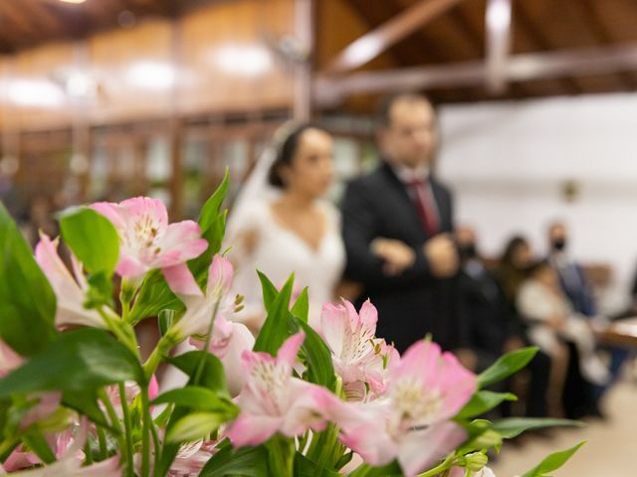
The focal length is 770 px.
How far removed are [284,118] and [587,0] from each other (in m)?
3.02

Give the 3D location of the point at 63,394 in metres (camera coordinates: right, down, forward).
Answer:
(-0.12, 0.08, 0.38)

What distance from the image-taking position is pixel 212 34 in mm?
8172

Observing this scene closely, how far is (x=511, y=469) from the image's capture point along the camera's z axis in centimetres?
376

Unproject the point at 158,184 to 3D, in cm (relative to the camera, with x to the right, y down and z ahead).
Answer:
(-181, -61, 874)

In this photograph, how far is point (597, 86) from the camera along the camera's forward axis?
26.9 feet

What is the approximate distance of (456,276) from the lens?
109 inches

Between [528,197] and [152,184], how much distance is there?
4302mm

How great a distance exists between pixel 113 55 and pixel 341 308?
30.7 ft

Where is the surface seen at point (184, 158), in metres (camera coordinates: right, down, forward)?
(-1.47, -0.88, 8.49)

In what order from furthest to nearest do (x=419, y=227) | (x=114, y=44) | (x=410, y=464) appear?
(x=114, y=44)
(x=419, y=227)
(x=410, y=464)

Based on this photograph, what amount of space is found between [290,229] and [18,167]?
937 centimetres

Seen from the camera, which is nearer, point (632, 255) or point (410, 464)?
point (410, 464)

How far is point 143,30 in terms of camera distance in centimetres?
877

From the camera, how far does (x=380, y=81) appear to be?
24.1 ft

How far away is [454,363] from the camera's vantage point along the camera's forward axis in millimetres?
365

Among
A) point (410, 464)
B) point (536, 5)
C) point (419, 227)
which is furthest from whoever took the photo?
point (536, 5)

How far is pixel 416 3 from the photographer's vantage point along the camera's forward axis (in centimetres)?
749

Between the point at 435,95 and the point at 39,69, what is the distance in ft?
16.8

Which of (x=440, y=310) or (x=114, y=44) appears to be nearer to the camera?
(x=440, y=310)

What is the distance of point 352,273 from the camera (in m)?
2.47

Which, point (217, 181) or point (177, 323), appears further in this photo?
point (217, 181)

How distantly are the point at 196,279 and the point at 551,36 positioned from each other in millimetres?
7571
